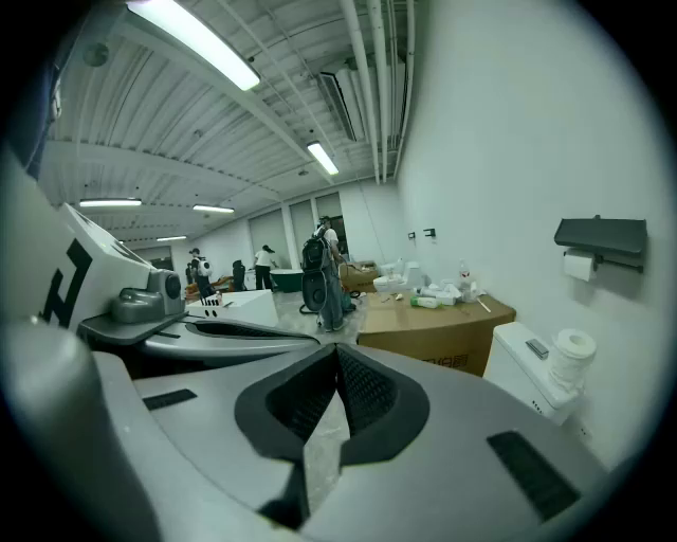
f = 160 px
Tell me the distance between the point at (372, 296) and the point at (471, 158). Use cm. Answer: 113.4 cm
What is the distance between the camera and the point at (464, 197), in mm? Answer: 884 mm
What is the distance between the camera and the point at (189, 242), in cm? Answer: 483.8 cm
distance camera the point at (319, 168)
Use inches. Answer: 114.6 in
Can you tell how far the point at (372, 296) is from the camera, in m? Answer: 1.173 m
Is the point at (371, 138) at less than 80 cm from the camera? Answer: No
